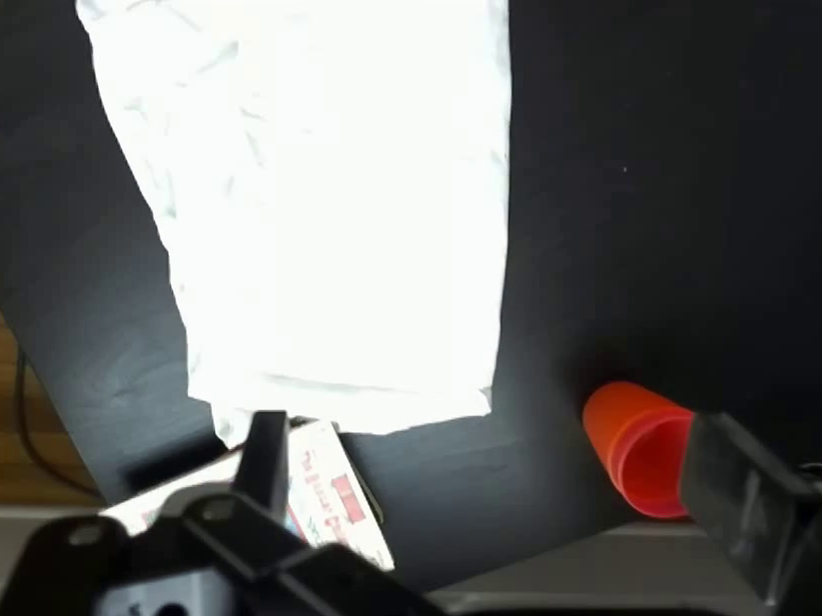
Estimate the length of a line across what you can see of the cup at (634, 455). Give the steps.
Real span ~ 9.3 cm
Opposite edges: (631, 506), (640, 386)
Apparent span = sqrt((640 - 631)**2 + (506 - 386)**2) = 120 px
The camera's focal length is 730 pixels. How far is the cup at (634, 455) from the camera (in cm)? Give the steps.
Distance = focal length * real span / apparent span = 730 * 9.3 / 120 = 56.6 cm
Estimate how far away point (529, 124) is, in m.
0.521
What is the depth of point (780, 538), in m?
0.125
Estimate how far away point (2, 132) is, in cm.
51.4
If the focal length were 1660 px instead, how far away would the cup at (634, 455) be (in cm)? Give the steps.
Distance = focal length * real span / apparent span = 1660 * 9.3 / 120 = 128.7 cm
